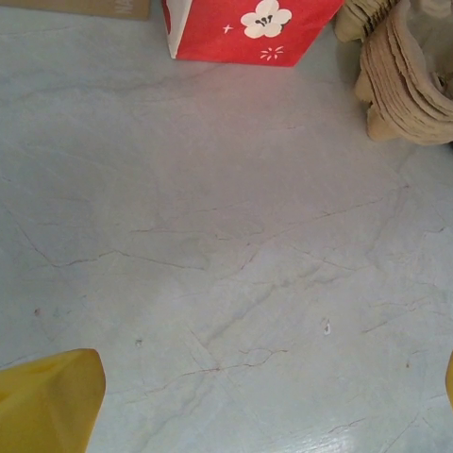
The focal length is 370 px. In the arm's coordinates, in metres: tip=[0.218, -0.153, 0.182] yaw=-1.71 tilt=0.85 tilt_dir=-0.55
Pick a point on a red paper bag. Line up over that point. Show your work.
Red paper bag: pixel (252, 32)
Where the gripper would land: (167, 354)
Gap right in the picture ~ 0.036 m
Gap up in the picture ~ 0.225 m
Picture right, in the arm's axes = (cos(yaw), sin(yaw)) = (cos(-1.71), sin(-1.71)) = (-0.139, -0.990)
Picture up, in the arm's axes = (-sin(yaw), cos(yaw)) = (0.990, -0.139)
Move = gap right * picture right + gap up * picture up = 0.036 * (-0.139, -0.990) + 0.225 * (0.990, -0.139) = (0.218, -0.067) m
Target = tip + move = (0.218, -0.153) + (0.218, -0.067) = (0.436, -0.220) m
Distance to move = sqrt(0.218**2 + (-0.067)**2) = 0.228 m
Lined up already (within 0.02 m)? 0.228 >= 0.02, so no
